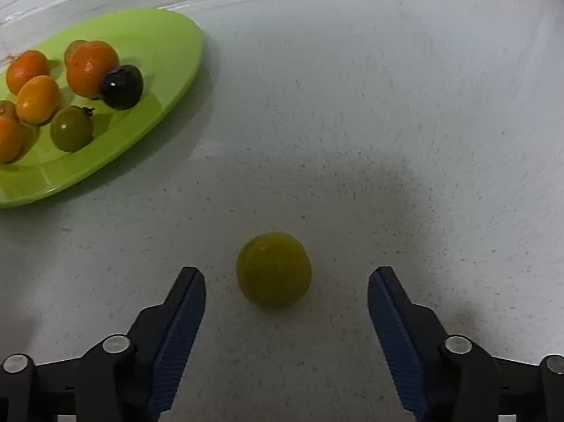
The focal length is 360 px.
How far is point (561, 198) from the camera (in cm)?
15.8
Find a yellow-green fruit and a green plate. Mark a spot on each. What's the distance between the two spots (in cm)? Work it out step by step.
Yellow-green fruit: at (273, 264), depth: about 12.6 cm
Green plate: at (161, 43), depth: about 25.0 cm
Offset across the image: about 15.9 cm
Depth offset = 25.0 - 12.6 = 12.4 cm
Total distance = sqrt(offset across the image^2 + depth offset^2) = sqrt(15.9^2 + 12.4^2) = 20.2 cm
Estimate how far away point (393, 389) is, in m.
0.11
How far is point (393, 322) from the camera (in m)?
0.09
